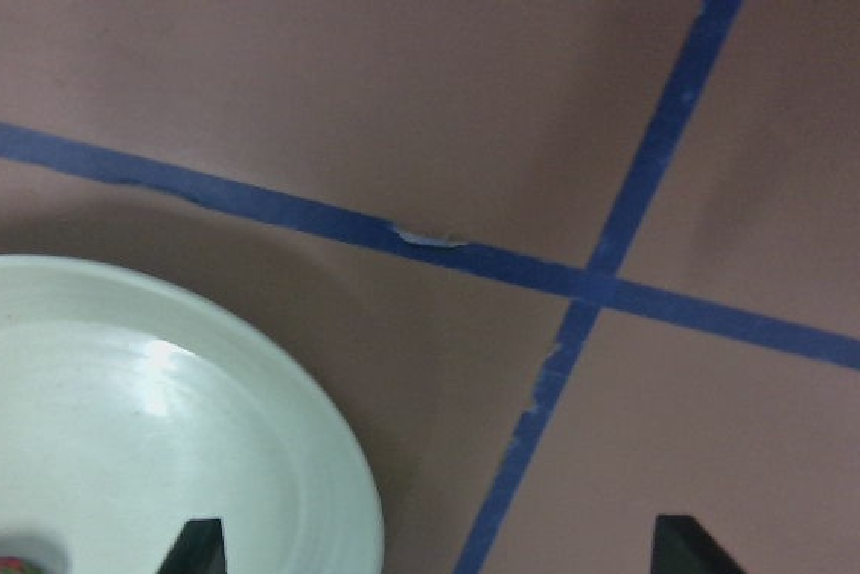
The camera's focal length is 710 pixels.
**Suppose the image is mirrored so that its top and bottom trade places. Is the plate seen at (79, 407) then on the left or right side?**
left

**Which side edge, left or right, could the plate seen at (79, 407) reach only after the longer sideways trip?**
right

